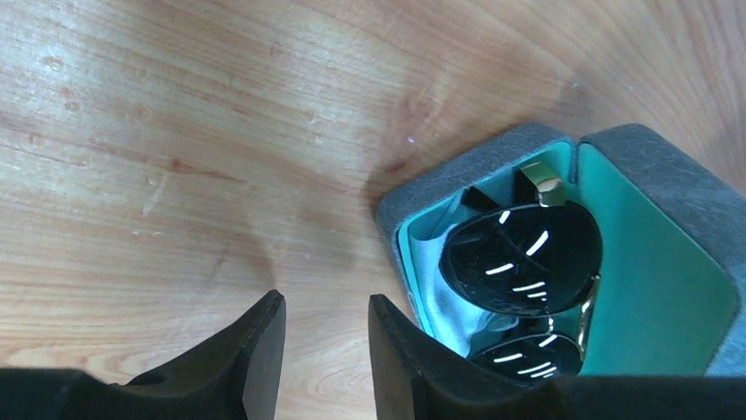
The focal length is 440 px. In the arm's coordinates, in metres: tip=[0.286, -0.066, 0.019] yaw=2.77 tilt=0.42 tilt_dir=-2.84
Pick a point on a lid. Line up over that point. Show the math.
Lid: at (658, 261)
Where the gripper would land: (315, 278)
Offset right in the image ≈ 0.078 m
Offset up in the image ≈ 0.033 m
Image right, in the arm's axes = (cos(yaw), sin(yaw)) = (cos(2.77), sin(2.77)) = (-0.932, 0.363)
Image up, in the arm's axes = (-sin(yaw), cos(yaw)) = (-0.363, -0.932)
Move = offset right * image right + offset up * image up = 0.078 * (-0.932, 0.363) + 0.033 * (-0.363, -0.932) = (-0.085, -0.002) m
New position = tip + move = (0.286, -0.066) + (-0.085, -0.002) = (0.201, -0.068) m
Length of the move = sqrt((-0.085)^2 + (-0.002)^2) = 0.085 m
Lined up before moving (within 0.02 m)? 0.085 >= 0.02, so no
